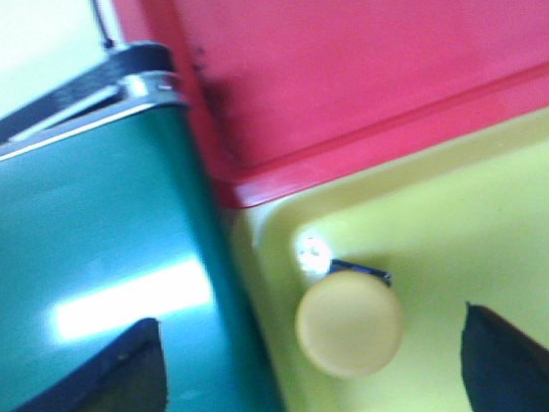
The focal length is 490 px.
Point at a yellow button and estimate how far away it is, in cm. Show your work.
Location: (348, 325)
Edge pixels: (298, 307), (401, 335)
Apparent span = √((401 − 298)² + (335 − 307)²) = 107 px
True span ≈ 3.7 cm
Depth = focal length × true span / apparent span = 490 × 3.7 / 107 = 16.9 cm
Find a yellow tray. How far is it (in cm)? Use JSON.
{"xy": [512, 217], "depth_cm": 24.5}
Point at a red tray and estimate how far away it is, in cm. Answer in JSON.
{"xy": [391, 67], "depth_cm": 25.0}
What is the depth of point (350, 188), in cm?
22.9
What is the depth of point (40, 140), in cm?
19.1
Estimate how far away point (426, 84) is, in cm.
24.8
